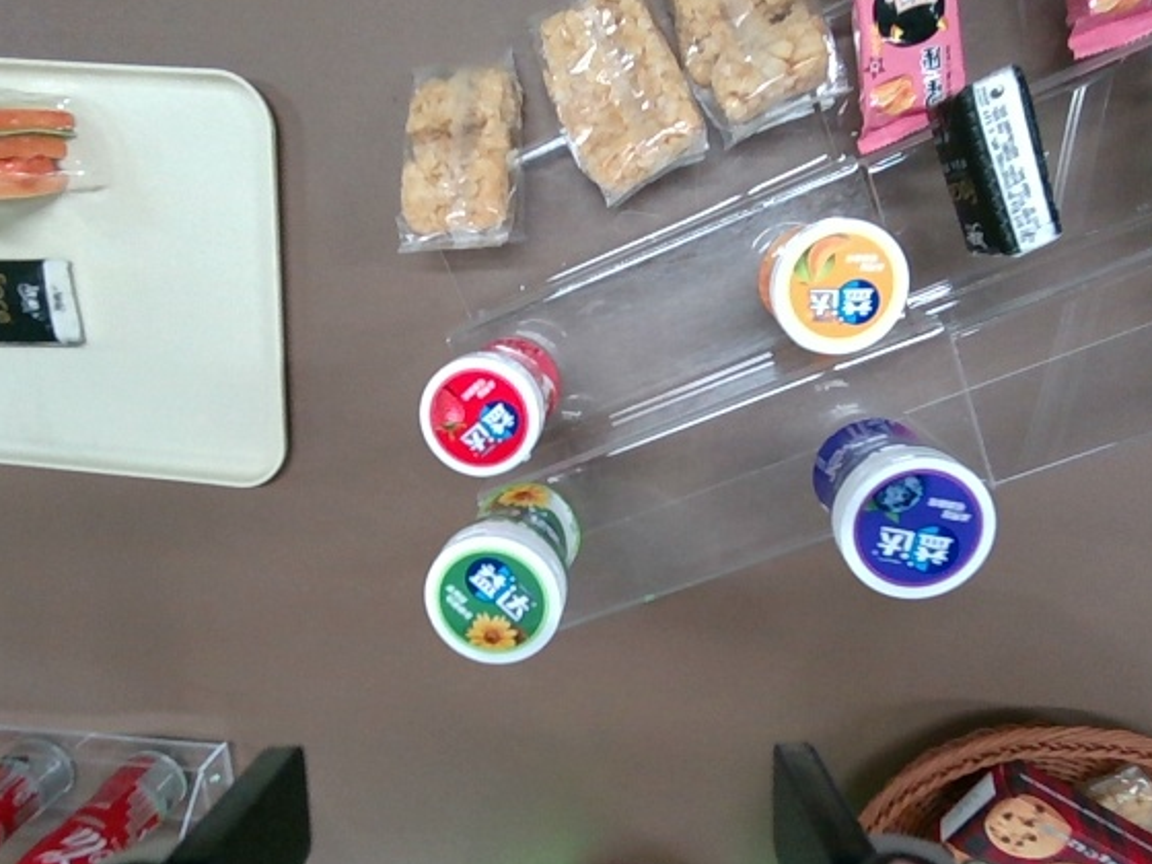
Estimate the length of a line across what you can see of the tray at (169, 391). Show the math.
Real span ≈ 26.8 cm
Edge pixels: (108, 64), (108, 472)
Span in the image = 472 - 64 = 408 px
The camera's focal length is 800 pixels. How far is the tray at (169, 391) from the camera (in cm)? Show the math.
Distance from the camera = focal length * real span / span in the image = 800 * 26.8 / 408 = 52.5 cm
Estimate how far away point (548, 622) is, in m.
0.307
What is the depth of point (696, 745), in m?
0.576
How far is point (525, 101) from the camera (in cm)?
46.8
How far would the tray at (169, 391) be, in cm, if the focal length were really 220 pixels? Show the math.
Distance from the camera = focal length * real span / span in the image = 220 * 26.8 / 408 = 14.5 cm
